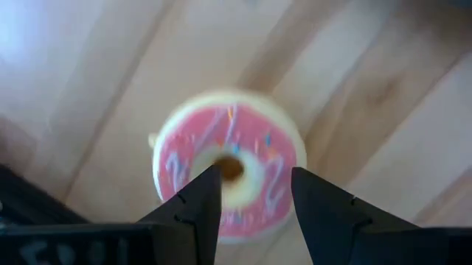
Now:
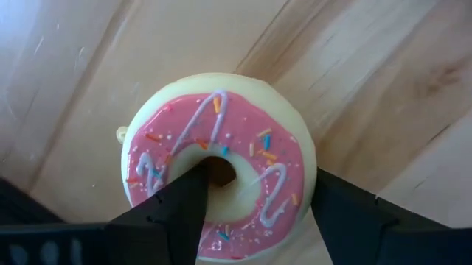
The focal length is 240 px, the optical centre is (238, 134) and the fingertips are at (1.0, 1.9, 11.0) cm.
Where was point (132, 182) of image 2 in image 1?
[161, 177]
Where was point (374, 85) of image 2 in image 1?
[339, 96]
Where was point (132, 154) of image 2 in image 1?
[162, 155]
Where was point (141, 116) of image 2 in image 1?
[170, 125]
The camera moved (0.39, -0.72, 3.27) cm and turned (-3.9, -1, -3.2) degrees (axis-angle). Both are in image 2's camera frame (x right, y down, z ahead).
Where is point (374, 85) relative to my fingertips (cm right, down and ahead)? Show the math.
In image 1: (339, 96)
Lens distortion: small
Without the rotation = (339, 96) rotated by (3.9, 1, 3.2) degrees = (348, 85)
Disparity in x = 348 - 374 = -26 px
Pixels from centre = 348 - 238 = 110 px
Depth = (focal length * move right - pixels from centre * move ahead) / disparity = (240 * 0.39 - 110 * 3.27) / (-26) = (93.6 - 359.7) / (-26) = -266.1 / (-26) = 10.2 cm
Right of the camera = (x - centre x) * depth / focal length = (374 - 238) * 10.2 / 240 = 5.8 cm
Down from the camera = (y - centre y) * depth / focal length = (85 - 134) * 10.2 / 240 = -2.1 cm
Offset = (right, down, depth) - fingertips = (5.8, -2.1, 10.2) - (1.0, 1.9, 11.0) = (4.8, -4.0, -0.8) cm
Between the fingers? no
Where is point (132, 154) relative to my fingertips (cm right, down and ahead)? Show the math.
In image 1: (162, 155)
Lens distortion: small
Without the rotation = (162, 155) rotated by (3.9, 1, 3.2) degrees = (166, 134)
Disparity in x = 166 - 132 = 34 px
Pixels from centre = 166 - 238 = -72 px
Depth = (focal length * move right - pixels from centre * move ahead) / disparity = (240 * 0.39 - (-72) * 3.27) / 34 = (93.6 - (-235.44)) / 34 = 329.04 / 34 = 9.7 cm
Right of the camera = (x - centre x) * depth / focal length = (132 - 238) * 9.7 / 240 = -4.3 cm
Down from the camera = (y - centre y) * depth / focal length = (154 - 134) * 9.7 / 240 = 0.8 cm
Offset = (right, down, depth) - fingertips = (-4.3, 0.8, 9.7) - (1.0, 1.9, 11.0) = (-5.3, -1.1, -1.3) cm
Between the fingers? no
